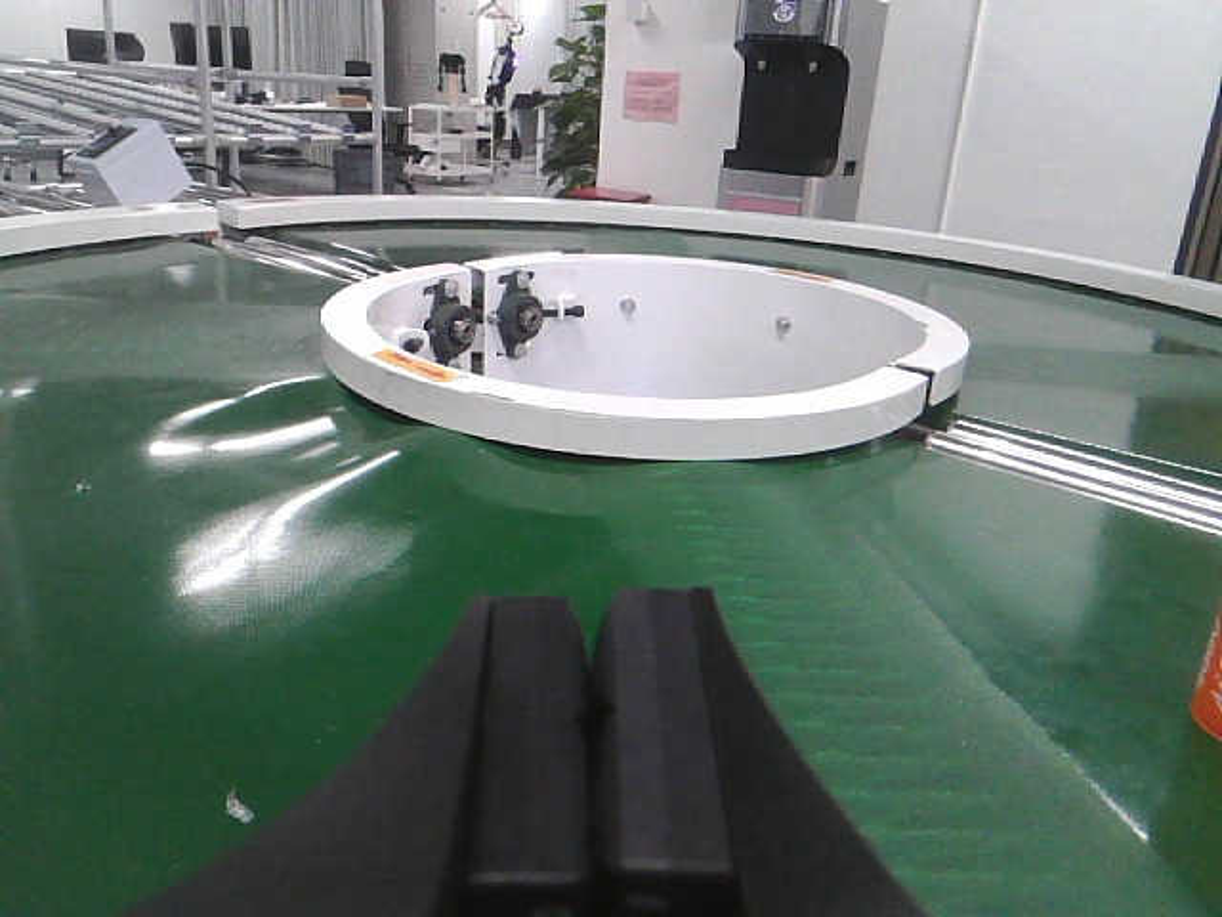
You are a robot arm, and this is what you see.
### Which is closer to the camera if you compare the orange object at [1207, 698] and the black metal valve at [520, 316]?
the orange object

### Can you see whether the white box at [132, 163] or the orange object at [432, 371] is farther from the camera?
the white box

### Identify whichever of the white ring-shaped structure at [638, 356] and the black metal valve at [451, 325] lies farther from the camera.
the white ring-shaped structure

